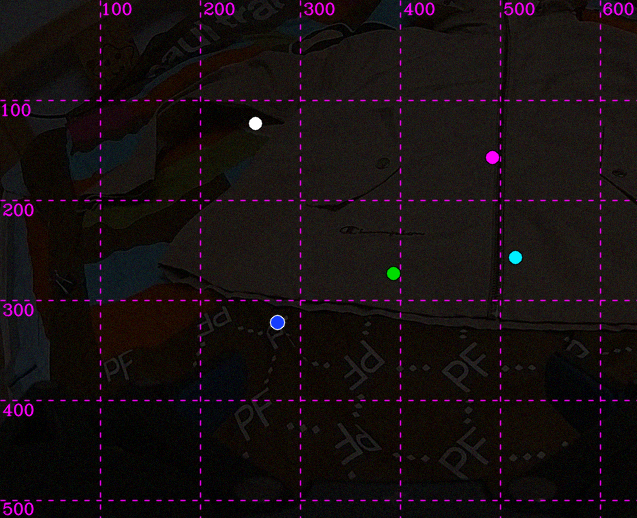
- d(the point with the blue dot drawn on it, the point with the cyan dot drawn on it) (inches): 7.9
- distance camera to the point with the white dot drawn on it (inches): 23.9
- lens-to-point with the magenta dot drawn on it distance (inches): 17.2
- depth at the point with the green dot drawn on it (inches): 15.0
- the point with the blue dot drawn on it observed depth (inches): 14.9
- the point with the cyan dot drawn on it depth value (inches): 14.0
